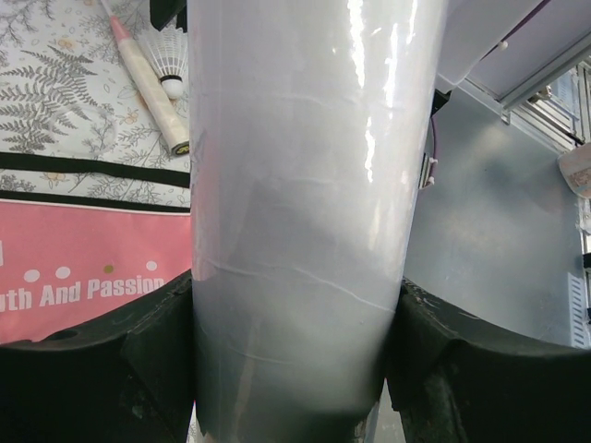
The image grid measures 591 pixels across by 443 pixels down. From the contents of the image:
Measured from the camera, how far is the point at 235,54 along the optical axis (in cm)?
7.2

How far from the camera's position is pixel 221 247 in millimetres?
86

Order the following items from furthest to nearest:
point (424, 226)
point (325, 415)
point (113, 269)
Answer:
point (424, 226) > point (113, 269) > point (325, 415)

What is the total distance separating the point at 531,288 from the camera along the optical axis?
0.585 m

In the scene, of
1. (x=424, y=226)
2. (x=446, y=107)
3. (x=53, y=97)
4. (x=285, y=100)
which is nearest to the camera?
(x=285, y=100)

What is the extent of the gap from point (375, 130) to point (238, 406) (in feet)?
0.255

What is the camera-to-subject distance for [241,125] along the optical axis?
0.247 ft

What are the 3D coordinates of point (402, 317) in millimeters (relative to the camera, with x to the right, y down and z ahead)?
(31, 27, 105)

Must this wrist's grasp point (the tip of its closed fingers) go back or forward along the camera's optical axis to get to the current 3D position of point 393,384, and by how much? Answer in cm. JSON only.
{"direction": "back", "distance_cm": 3.6}

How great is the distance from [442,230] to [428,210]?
0.037 meters

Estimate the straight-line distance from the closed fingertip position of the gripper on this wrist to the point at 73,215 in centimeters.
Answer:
29.6

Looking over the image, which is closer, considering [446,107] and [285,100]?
[285,100]

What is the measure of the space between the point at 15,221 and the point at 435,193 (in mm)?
547

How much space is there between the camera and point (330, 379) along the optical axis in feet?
0.299

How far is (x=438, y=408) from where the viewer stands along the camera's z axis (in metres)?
0.078

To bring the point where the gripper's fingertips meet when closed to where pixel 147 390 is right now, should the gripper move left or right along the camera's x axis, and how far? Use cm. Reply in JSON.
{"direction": "left", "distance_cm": 3.2}

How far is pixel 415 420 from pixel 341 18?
9.7 centimetres

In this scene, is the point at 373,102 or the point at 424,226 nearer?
the point at 373,102

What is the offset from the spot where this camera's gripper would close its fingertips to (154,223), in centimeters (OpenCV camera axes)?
(-14.6, -2.0, 22.5)

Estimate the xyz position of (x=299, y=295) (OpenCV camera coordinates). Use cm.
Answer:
(0.1, 1.6, 8.3)

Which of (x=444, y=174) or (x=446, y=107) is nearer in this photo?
(x=444, y=174)

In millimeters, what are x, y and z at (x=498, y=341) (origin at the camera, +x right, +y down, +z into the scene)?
(40, 23, 71)

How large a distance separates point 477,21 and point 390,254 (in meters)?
0.399

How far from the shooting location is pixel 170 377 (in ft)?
0.314

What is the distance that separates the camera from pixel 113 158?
0.400 m

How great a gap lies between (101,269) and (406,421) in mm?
320

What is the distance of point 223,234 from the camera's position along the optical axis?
0.084 m
